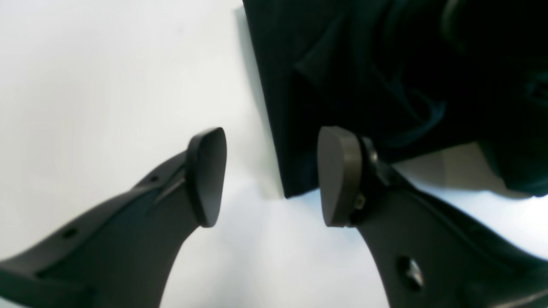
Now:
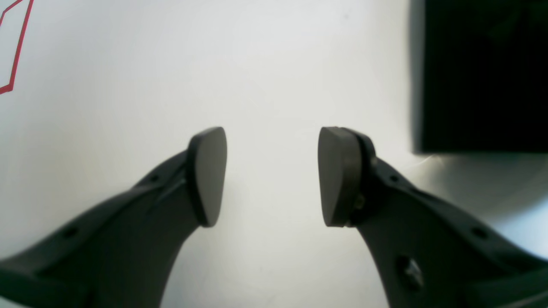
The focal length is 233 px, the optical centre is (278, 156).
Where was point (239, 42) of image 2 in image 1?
[52, 62]
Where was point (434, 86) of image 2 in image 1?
[284, 88]
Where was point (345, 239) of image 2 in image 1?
[204, 290]
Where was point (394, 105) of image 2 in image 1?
[244, 115]
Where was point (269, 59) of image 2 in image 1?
[92, 79]
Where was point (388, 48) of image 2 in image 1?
[232, 53]
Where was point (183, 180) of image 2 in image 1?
on the gripper
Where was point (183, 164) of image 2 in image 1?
on the gripper
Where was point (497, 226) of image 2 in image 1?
hidden
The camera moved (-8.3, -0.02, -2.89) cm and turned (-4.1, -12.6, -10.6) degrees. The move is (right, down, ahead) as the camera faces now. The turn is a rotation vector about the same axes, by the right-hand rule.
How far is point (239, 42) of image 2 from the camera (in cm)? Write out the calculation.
In image 1: (52, 62)
Lens distortion: small
With the camera's turn undone = (52, 62) rotated by (4.1, 12.6, 10.6) degrees = (148, 27)
Parallax in x = 148 - 239 = -91 px
Pixels from centre = 148 - 278 = -130 px
Depth = (focal length * move right - pixels from centre * move ahead) / parallax = (233 * (-8.3) - (-130) * (-2.89)) / (-91) = (-1933.9 - 375.7) / (-91) = -2309.6 / (-91) = 25.4 cm
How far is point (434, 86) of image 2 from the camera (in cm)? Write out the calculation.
In image 1: (284, 88)
Lens distortion: small
With the camera's turn undone = (284, 88) rotated by (4.1, 12.6, 10.6) degrees = (352, 74)
Parallax in x = 352 - 434 = -82 px
Pixels from centre = 352 - 278 = 74 px
Depth = (focal length * move right - pixels from centre * move ahead) / parallax = (233 * (-8.3) - 74 * (-2.89)) / (-82) = (-1933.9 - (-213.86)) / (-82) = -1720.04 / (-82) = 21.0 cm
